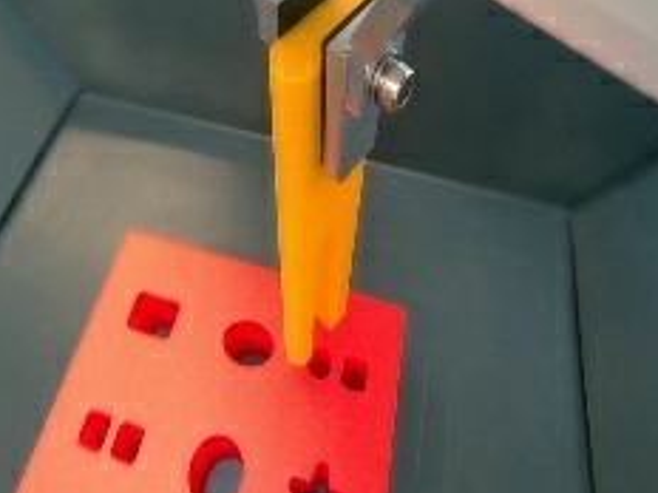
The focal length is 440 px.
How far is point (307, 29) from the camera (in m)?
0.132
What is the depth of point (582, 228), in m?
0.404
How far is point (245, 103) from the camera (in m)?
0.460
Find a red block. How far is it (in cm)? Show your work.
Pixel: (180, 378)
Edges: (55, 407), (391, 440)
Size in pixels = √((391 - 55)² + (440 - 407)²) = 338 px
True size ≈ 23.0 cm
Depth = focal length × true size / size in pixels = 440 × 23.0 / 338 = 29.9 cm
